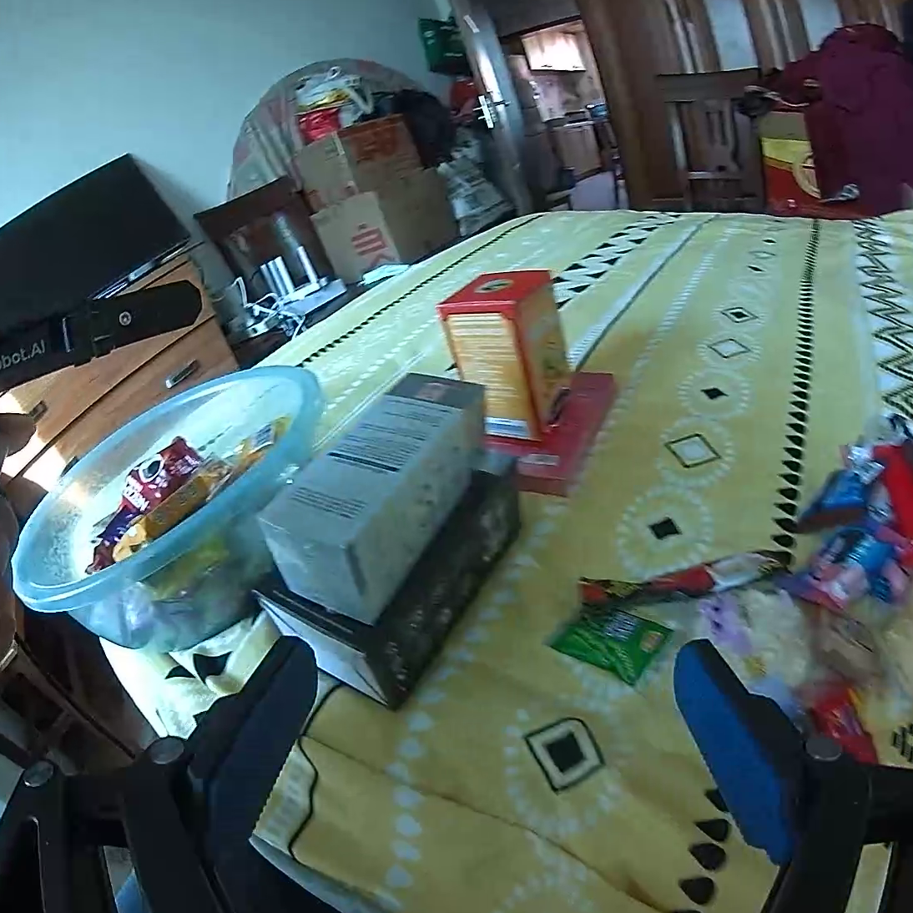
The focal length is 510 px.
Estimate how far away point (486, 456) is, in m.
0.370
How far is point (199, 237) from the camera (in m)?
1.424
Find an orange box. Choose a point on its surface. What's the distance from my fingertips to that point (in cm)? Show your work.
Where the fingertips would meet: at (503, 646), depth ≈ 12.9 cm
Orange box: at (501, 325), depth ≈ 39.2 cm
Ahead = object depth − fingertip depth = 39.2 − 12.9 = 26.3 cm
Right of the fingertips ≈ 0.1 cm
Down from the fingertips ≈ -18.0 cm
Distance = √(ahead² + right² + down²) = √(26.3² + 0.1² + (-18.0)²) = 31.9 cm
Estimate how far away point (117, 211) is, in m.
1.083
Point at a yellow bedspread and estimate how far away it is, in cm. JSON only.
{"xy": [534, 811], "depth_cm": 23.5}
